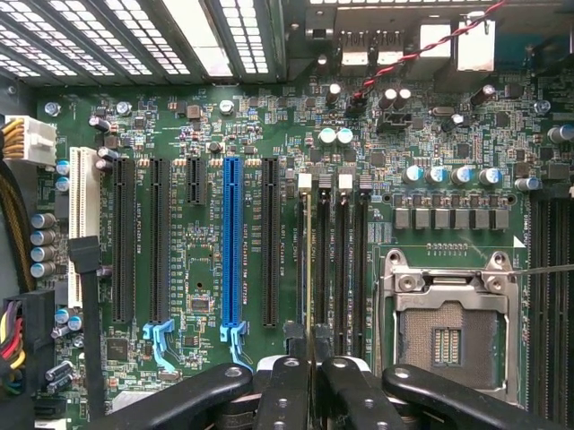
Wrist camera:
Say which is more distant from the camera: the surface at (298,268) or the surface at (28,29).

The surface at (298,268) is the more distant one.

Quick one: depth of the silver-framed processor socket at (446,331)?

Roughly 7.4 inches.

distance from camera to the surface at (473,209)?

Depth: 7.4 inches.

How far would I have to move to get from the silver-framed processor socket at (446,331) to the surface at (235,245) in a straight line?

That's roughly 4.8 inches.

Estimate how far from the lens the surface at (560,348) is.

It's roughly 7.4 inches from the lens.

